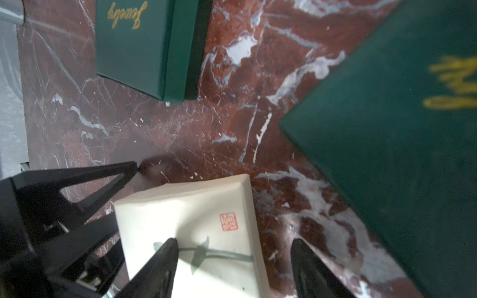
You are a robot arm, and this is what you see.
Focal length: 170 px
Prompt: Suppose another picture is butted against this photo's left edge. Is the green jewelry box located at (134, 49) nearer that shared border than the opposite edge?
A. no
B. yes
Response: B

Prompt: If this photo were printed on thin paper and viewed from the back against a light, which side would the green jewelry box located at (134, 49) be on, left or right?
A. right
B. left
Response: A

